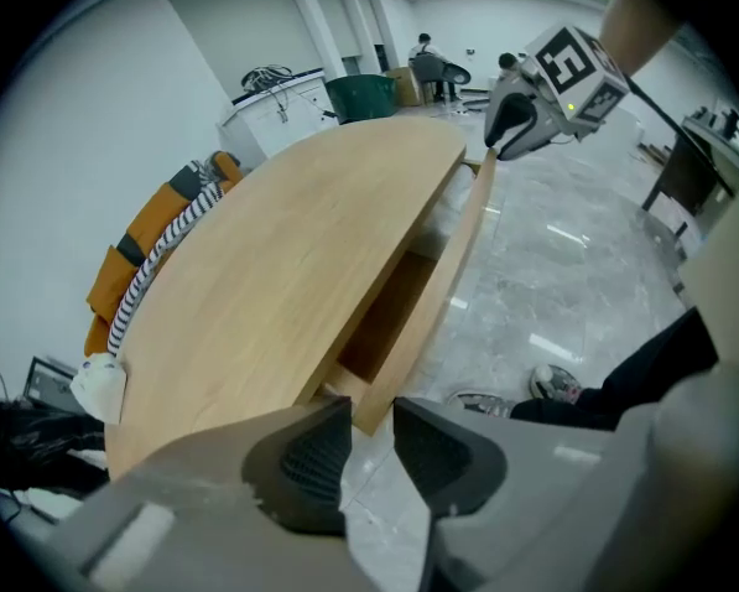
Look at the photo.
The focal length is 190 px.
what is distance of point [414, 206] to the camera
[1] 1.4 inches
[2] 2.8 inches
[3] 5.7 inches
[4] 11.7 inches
3
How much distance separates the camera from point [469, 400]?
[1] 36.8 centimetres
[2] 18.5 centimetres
1
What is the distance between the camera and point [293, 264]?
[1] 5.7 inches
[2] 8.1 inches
1
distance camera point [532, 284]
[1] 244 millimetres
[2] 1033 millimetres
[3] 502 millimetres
3
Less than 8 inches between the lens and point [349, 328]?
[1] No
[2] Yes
2
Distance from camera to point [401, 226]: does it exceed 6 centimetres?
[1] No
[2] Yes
2
